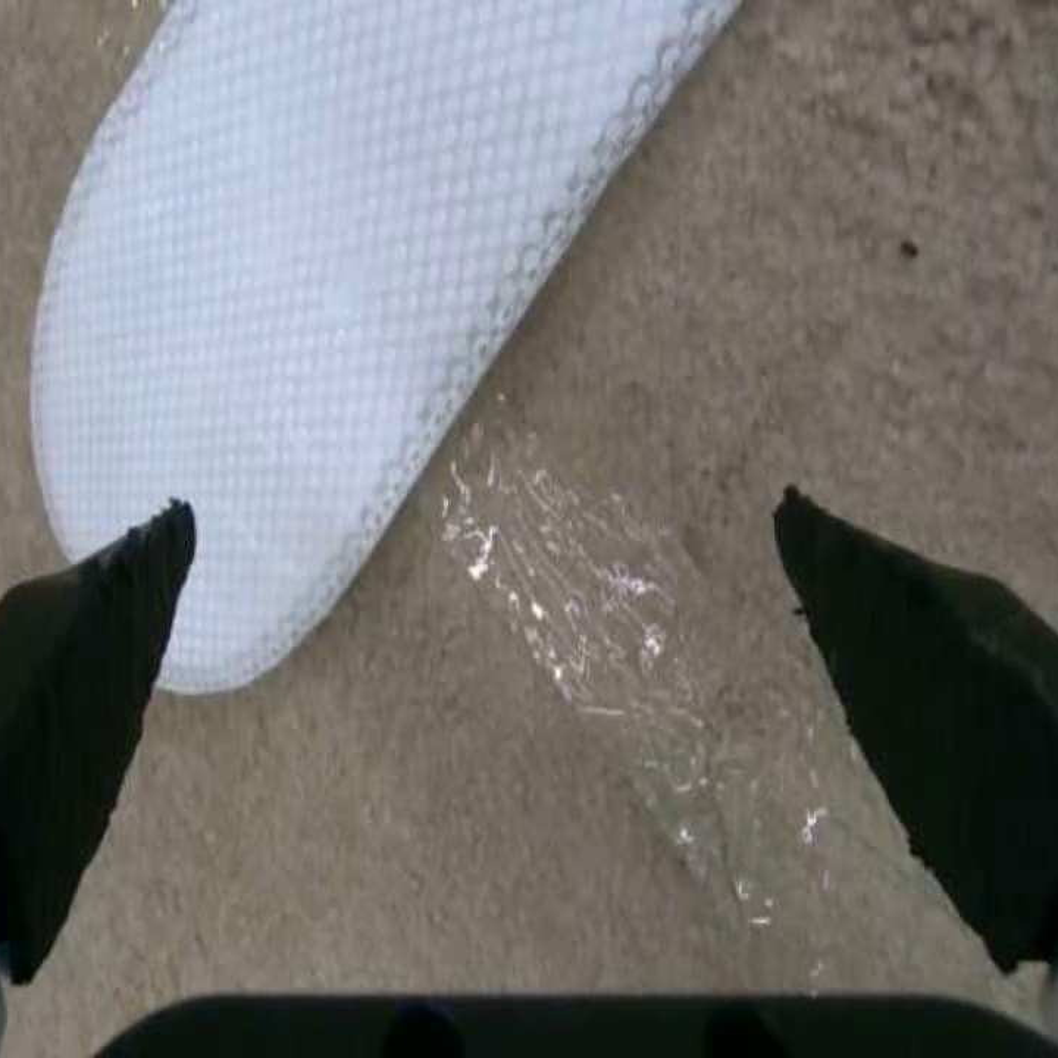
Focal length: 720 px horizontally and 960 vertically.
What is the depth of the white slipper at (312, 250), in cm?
18.9
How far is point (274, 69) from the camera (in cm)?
17.5
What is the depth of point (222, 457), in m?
0.19
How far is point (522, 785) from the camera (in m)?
0.17
